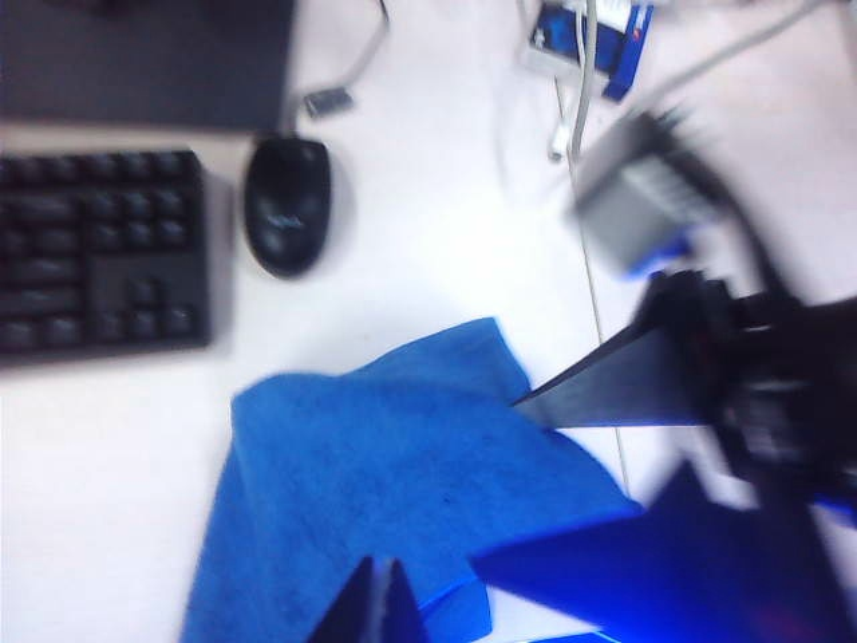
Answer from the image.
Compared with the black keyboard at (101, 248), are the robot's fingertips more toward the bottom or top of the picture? bottom
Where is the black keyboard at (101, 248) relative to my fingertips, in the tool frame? left by 20.9 centimetres, then down by 6.8 centimetres, then forward by 29.7 centimetres
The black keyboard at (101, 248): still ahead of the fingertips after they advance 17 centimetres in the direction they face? yes
